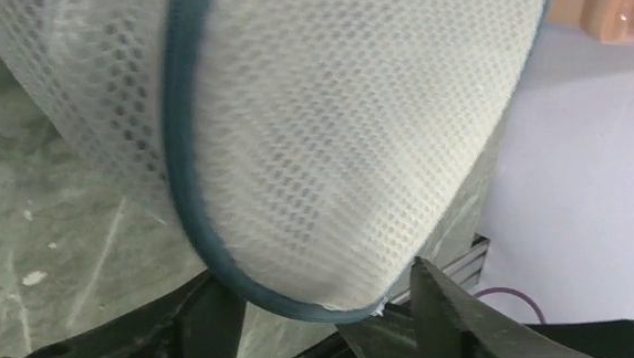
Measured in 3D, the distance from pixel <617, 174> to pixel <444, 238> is 22 cm.
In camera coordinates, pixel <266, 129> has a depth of 11 cm.
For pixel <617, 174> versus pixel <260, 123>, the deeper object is pixel <617, 174>.
